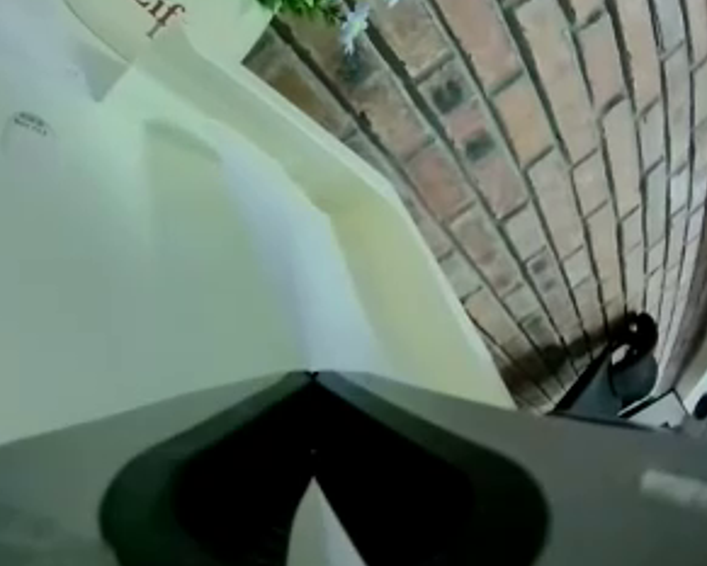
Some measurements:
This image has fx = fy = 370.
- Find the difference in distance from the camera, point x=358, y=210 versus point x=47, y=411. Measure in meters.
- ~0.192 m
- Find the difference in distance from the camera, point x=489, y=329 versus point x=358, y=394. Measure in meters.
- ~0.587 m
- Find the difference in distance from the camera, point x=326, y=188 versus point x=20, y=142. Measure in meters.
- ~0.166 m
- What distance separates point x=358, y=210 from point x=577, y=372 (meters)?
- ~1.088 m
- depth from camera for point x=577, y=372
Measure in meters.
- ~1.063 m
